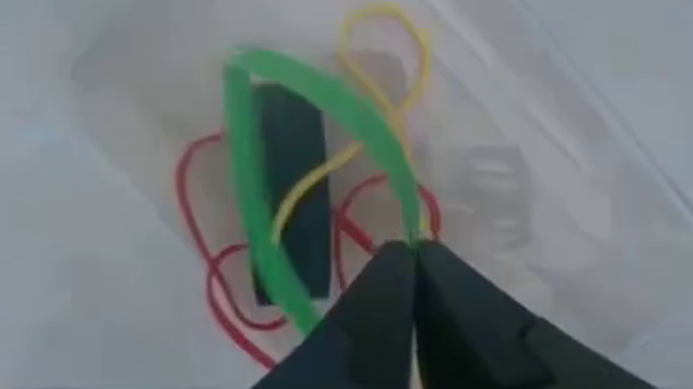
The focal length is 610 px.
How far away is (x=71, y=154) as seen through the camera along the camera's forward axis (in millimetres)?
176

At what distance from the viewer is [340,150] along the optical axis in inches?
6.70

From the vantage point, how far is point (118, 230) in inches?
7.07

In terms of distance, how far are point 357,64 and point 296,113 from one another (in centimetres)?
2.3

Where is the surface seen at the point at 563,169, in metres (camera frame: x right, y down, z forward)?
(0.063, -0.007, 0.175)

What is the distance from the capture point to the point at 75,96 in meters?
0.174

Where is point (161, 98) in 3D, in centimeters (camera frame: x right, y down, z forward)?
(-5.3, -2.8, 17.3)

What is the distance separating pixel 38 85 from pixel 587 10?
15.9cm

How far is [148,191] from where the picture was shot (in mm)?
178

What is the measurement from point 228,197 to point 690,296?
0.459 ft

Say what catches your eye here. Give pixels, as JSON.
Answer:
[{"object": "yellow band", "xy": [387, 36]}, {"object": "green rubber band", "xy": [275, 178]}, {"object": "red band", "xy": [212, 242]}]

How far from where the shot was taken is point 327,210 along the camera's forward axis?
171 millimetres

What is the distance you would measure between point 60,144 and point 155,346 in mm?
67

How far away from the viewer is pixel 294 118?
16.7cm

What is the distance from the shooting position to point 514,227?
7.01 inches
